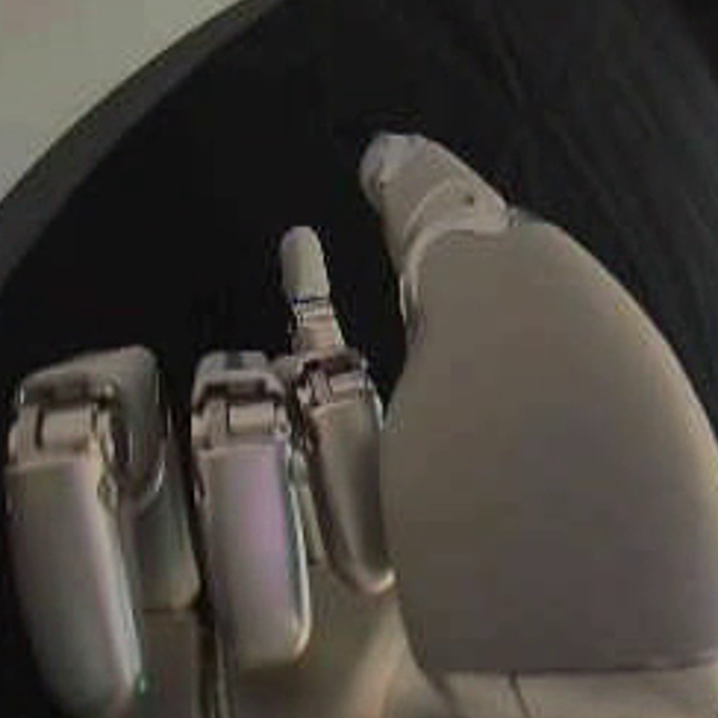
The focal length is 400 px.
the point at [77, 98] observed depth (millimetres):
155
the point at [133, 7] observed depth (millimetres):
145
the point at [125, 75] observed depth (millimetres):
175
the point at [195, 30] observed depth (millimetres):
201
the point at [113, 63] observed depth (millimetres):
160
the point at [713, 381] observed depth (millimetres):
1155
